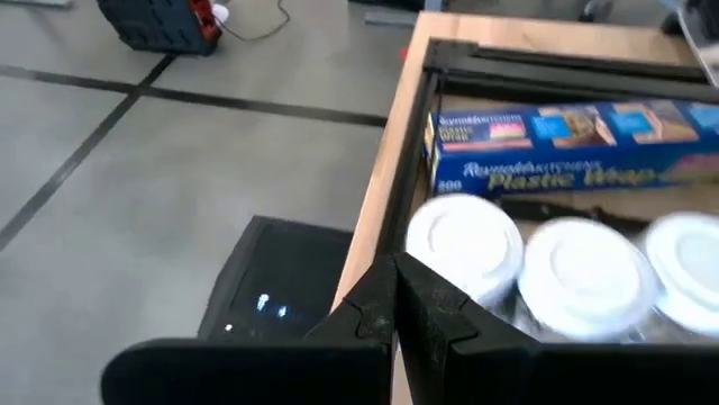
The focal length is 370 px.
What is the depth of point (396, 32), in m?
1.974
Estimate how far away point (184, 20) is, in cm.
174.2
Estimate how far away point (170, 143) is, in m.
1.556
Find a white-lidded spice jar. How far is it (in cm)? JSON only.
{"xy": [463, 234], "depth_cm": 14.0}
